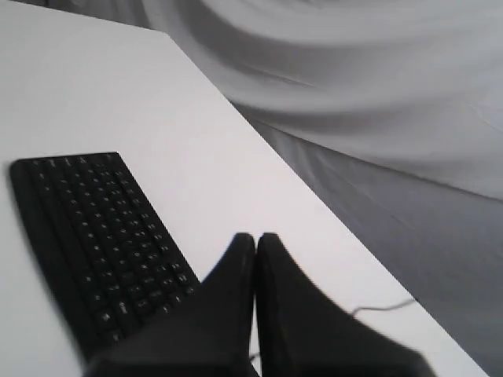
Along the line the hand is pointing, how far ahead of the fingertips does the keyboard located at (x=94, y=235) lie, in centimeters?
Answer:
around 30.0 cm
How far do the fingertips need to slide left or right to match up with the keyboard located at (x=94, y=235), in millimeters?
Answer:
left by 179 mm
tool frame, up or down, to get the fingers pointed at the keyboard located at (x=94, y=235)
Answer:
down
